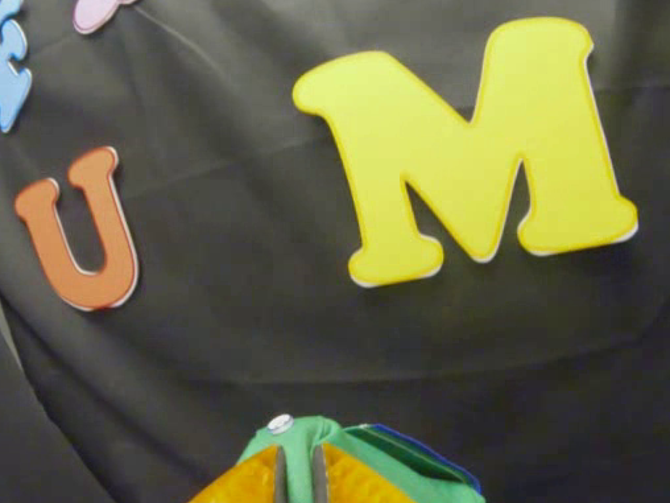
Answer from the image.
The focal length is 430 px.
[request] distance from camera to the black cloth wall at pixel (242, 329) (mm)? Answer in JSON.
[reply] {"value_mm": 604}
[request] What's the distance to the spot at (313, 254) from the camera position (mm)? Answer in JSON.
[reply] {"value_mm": 545}
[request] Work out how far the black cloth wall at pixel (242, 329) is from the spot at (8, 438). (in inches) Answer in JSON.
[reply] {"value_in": 24.0}
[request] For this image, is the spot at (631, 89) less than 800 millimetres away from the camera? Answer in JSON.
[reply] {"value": true}
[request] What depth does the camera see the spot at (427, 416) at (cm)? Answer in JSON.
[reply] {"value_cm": 57.2}
